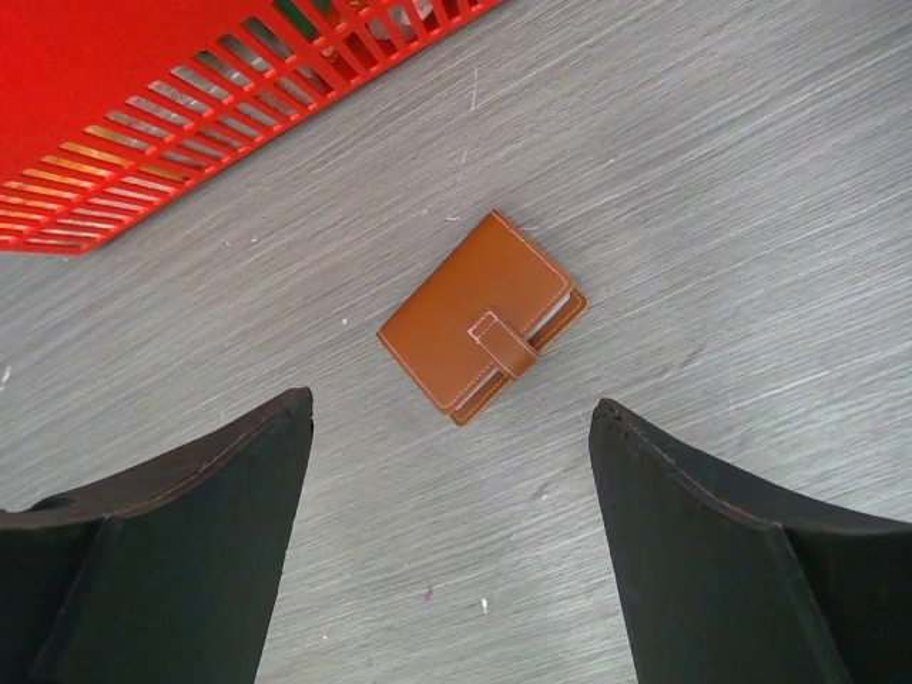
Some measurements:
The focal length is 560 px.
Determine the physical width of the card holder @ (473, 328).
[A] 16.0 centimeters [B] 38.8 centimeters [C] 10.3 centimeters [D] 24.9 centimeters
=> [C]
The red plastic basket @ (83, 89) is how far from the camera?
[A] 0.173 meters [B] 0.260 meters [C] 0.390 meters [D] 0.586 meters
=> [B]
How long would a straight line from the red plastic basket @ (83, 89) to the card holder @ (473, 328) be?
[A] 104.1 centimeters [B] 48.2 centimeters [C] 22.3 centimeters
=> [C]
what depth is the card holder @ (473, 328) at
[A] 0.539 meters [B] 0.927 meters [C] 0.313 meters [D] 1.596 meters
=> [C]
